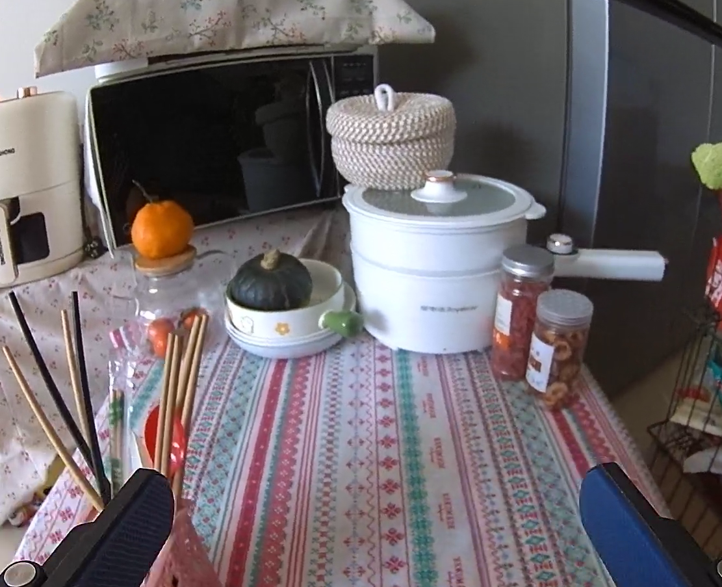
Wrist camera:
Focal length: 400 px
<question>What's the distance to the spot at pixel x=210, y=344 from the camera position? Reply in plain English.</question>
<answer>That's 24.7 inches.</answer>
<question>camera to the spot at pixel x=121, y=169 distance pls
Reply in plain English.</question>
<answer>It's 24.0 inches away.</answer>
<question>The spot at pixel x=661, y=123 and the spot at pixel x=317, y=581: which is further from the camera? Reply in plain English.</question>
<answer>The spot at pixel x=661, y=123.</answer>
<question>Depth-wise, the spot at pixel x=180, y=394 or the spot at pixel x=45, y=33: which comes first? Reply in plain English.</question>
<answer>The spot at pixel x=180, y=394, by the look of it.</answer>
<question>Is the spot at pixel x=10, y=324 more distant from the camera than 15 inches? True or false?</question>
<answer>True.</answer>
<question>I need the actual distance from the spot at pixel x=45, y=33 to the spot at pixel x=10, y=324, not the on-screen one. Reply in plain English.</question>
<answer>Just about 17.5 inches.</answer>
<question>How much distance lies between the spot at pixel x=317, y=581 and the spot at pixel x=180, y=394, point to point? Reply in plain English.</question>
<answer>About 7.3 inches.</answer>
